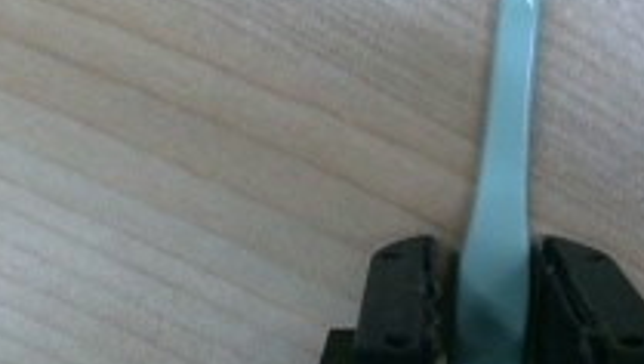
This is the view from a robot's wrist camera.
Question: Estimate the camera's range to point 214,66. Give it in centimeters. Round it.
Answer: Seen from the camera, point 214,66 lies at a depth of 11 centimeters.

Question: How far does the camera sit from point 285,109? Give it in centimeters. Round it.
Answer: The distance from the camera to point 285,109 is 11 centimeters.

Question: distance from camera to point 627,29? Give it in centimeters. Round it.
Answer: Point 627,29 is at a depth of 9 centimeters.

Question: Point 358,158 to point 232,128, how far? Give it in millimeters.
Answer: distance from point 358,158 to point 232,128 is roughly 20 millimeters

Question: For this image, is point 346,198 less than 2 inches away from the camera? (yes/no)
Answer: no

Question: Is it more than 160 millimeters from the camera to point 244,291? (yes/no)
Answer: no

